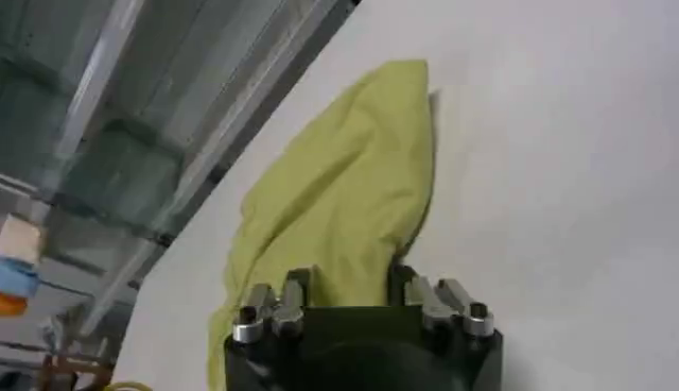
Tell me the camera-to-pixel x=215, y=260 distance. About 49.0cm
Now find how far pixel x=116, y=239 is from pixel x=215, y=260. About 168.0cm
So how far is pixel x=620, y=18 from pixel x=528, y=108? About 6.3cm
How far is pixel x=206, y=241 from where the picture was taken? About 55.9cm
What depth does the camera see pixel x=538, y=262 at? About 16.8cm
